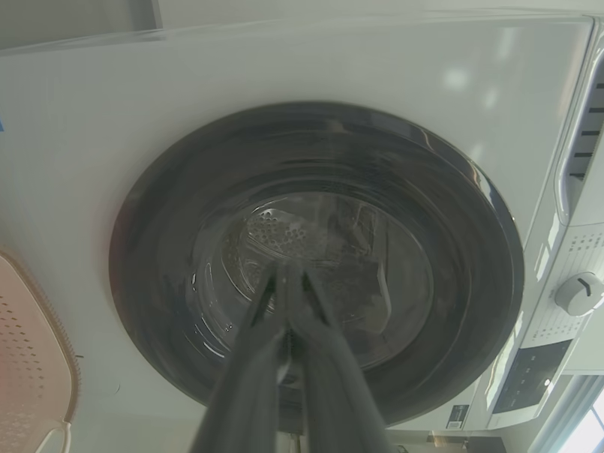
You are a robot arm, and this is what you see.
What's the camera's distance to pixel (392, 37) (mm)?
336

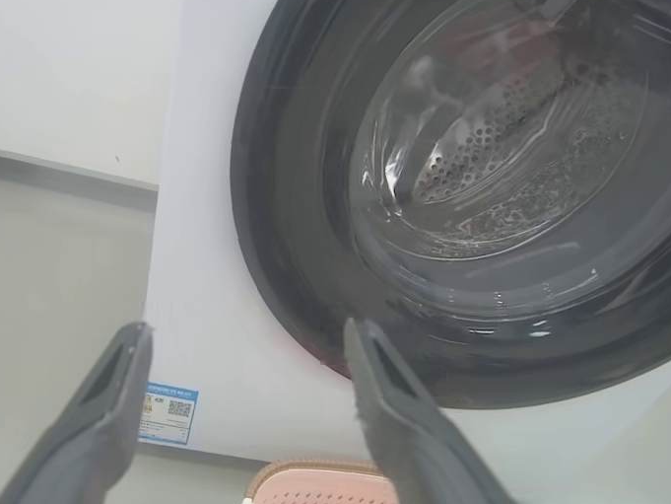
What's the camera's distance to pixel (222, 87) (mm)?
381

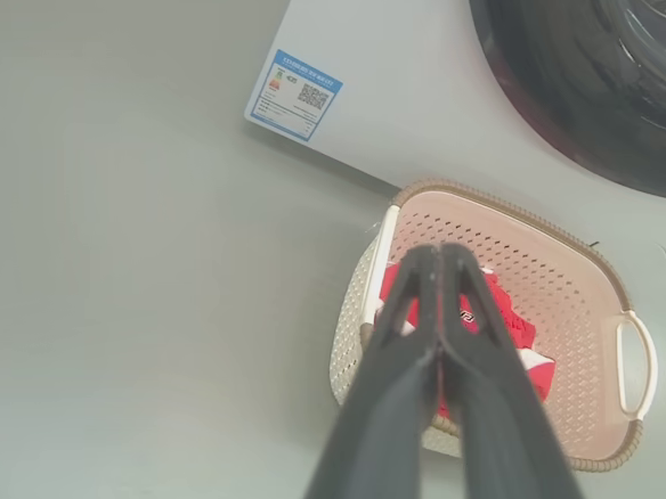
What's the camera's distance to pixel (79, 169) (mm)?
606

